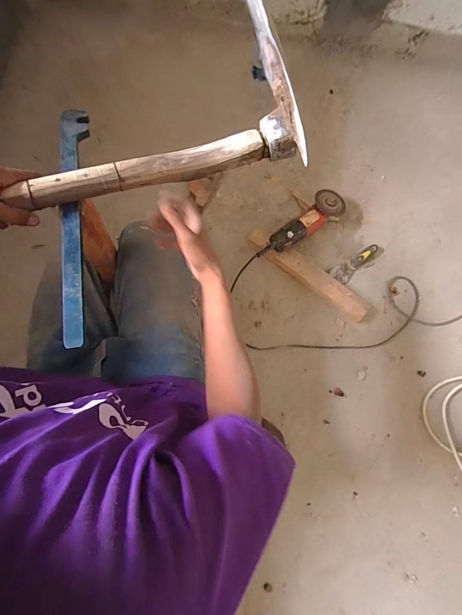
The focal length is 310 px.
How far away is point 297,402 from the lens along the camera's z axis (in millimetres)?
862

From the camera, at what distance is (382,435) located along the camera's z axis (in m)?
0.848

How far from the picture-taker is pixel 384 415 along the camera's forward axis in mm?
864

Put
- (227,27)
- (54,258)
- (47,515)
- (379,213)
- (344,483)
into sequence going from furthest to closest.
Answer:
(227,27) > (379,213) > (54,258) > (344,483) > (47,515)

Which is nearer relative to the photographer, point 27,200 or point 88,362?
point 27,200

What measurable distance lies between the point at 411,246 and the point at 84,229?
37.60 inches

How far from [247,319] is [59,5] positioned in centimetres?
125.5

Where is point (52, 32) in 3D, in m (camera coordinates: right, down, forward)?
(-0.601, -0.929, 1.030)

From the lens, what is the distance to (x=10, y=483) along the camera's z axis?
0.579 feet

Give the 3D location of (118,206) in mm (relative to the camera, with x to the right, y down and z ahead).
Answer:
(-386, -346, 1047)

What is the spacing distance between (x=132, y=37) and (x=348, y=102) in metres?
0.840

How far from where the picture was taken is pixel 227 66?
115.8 cm

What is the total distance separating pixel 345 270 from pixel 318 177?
0.336 meters

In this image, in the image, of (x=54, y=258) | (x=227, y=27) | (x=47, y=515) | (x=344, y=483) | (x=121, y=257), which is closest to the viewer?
(x=47, y=515)

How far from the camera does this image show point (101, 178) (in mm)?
412

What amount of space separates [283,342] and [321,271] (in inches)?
9.81

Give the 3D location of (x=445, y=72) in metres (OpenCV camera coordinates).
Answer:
(0.792, -0.870, 1.130)

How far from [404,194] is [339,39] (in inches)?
25.48

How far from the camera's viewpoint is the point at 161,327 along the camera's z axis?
22.79 inches

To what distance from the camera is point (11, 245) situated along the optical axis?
0.921m

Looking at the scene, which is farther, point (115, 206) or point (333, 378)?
point (115, 206)

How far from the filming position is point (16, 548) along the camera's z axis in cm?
15.1
